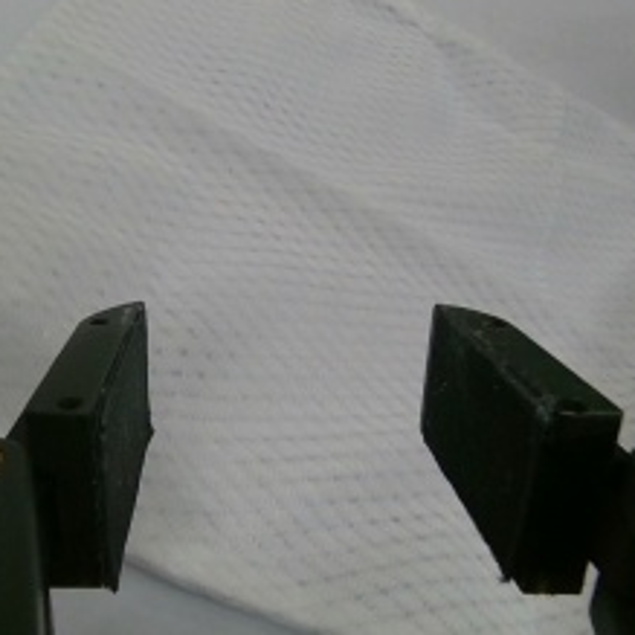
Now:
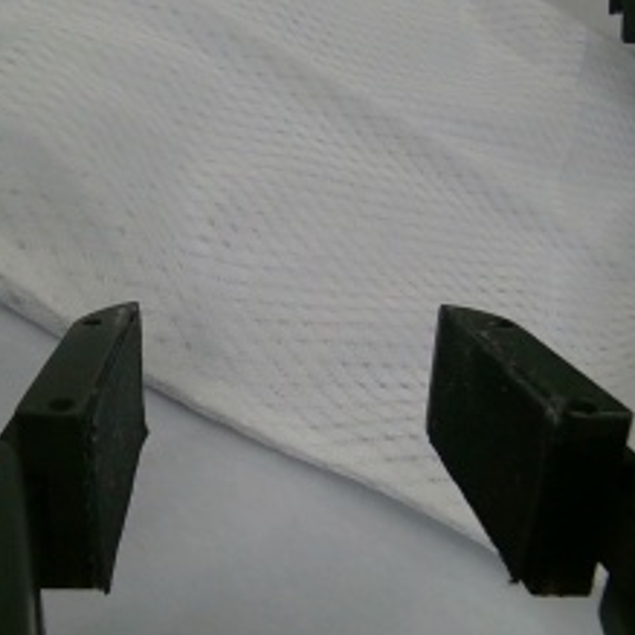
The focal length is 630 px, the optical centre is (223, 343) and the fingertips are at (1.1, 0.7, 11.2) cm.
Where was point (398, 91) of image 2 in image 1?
[376, 175]
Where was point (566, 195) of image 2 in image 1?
[552, 275]
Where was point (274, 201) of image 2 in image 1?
[250, 318]
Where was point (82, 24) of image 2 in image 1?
[37, 136]
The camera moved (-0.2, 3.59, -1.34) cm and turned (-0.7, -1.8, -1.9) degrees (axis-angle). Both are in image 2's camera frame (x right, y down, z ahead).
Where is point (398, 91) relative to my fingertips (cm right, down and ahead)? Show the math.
Same point in image 1: (376, 175)
Lens distortion: small
Without the rotation = (376, 175) rotated by (0.7, 1.8, 1.9) degrees = (403, 171)
Parallax in y = 171 − 91 = 80 px
Pixels from centre = 171 − 343 = -172 px
Depth = (focal length × move down − pixels from centre × move ahead) / parallax = (630 × 3.59 − (-172) × (-1.34)) / 80 = (2261.7 − 230.48) / 80 = 2031.22 / 80 = 25.4 cm
Right of the camera = (x − centre x) × depth / focal length = (398 − 223) × 25.4 / 630 = 7.1 cm
Down from the camera = (y − centre y) × depth / focal length = (91 − 343) × 25.4 / 630 = -10.2 cm
Offset = (right, down, depth) − fingertips = (7.1, -10.2, 25.4) − (1.1, 0.7, 11.2) = (6.0, -10.9, 14.2) cm
If I closed now, would that point be between the fingertips? no
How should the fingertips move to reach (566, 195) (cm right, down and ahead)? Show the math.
Same point in image 1: (552, 275)
Lens distortion: small
Without the rotation = (552, 275) rotated by (0.7, 1.8, 1.9) degrees = (580, 277)
Parallax in y = 277 − 195 = 82 px
Pixels from centre = 277 − 343 = -66 px
Depth = (focal length × move down − pixels from centre × move ahead) / parallax = (630 × 3.59 − (-66) × (-1.34)) / 82 = (2261.7 − 88.44) / 82 = 2173.26 / 82 = 26.5 cm
Right of the camera ≈ 14.6 cm
Down from the camera ≈ -6.3 cm
Offset = (right, down, depth) − fingertips = (14.6, -6.3, 26.5) − (1.1, 0.7, 11.2) = (13.5, -7.0, 15.3) cm
If I closed now, would that point be between the fingertips? no
